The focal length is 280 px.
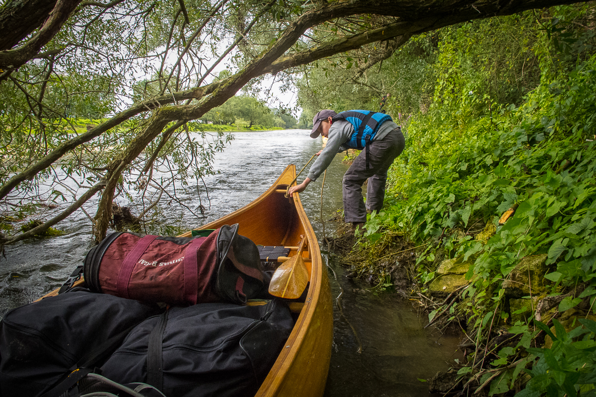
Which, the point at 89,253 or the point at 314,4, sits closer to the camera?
the point at 89,253

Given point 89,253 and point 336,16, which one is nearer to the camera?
point 89,253

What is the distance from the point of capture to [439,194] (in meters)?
2.74

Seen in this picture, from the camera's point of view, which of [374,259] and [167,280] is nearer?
[167,280]

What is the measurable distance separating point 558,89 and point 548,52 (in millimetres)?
1011

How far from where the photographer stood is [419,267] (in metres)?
2.71

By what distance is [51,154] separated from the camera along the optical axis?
9.21ft

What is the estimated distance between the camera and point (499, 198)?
236 centimetres

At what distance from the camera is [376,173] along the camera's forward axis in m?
3.51

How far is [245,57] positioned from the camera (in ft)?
14.3

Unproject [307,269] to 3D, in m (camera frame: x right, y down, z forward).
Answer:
(0.07, 0.52, 2.07)

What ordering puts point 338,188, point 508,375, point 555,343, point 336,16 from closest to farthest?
point 555,343
point 508,375
point 336,16
point 338,188

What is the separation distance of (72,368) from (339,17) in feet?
10.4

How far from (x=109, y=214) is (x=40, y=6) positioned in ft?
7.62

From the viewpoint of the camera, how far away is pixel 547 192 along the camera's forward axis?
177cm

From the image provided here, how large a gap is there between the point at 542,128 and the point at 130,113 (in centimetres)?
438

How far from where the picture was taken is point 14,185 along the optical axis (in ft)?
8.79

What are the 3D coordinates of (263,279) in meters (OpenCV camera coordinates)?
(-0.22, 0.52, 1.79)

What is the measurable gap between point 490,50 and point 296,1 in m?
4.41

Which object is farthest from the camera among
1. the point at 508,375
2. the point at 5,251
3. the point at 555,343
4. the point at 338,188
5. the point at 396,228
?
the point at 338,188

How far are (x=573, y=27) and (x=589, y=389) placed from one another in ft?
15.0

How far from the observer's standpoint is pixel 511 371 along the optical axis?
142cm

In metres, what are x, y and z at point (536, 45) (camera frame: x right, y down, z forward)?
(3.10, -1.99, 3.67)
